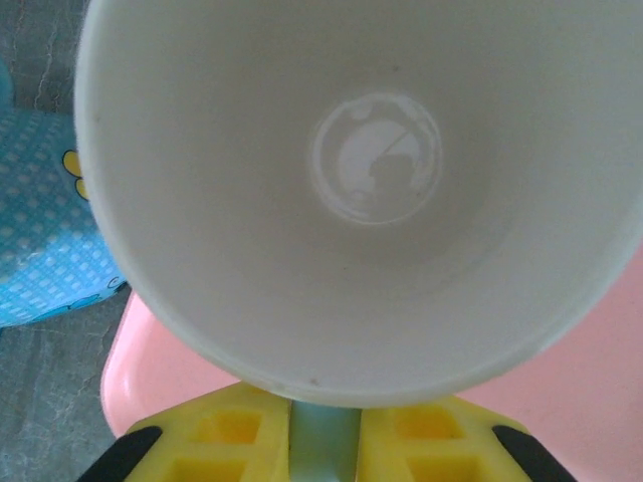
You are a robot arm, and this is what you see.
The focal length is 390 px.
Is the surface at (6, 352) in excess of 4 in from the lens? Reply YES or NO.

YES

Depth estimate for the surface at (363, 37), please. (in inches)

It's roughly 4.0 in from the lens.

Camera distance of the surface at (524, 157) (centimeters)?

The depth is 8.4 cm.

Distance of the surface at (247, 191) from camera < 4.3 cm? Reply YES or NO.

NO

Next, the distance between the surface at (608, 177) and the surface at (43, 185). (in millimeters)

My estimate is 144 mm.

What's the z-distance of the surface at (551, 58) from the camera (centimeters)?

Roughly 7.4 cm.

